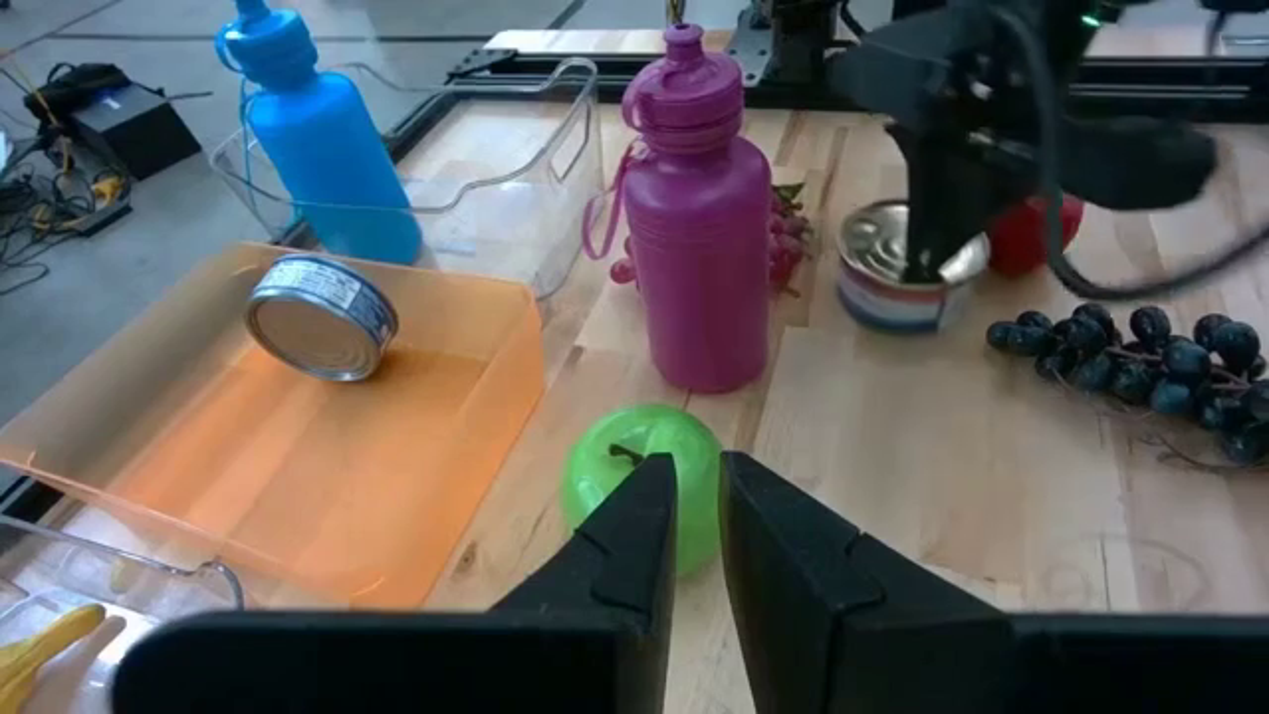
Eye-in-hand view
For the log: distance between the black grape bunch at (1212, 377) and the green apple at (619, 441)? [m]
0.300 m
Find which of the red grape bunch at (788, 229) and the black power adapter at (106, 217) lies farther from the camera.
the black power adapter
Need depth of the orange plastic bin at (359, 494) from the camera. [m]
0.369 m
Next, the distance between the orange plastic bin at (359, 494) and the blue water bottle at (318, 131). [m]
0.235 m
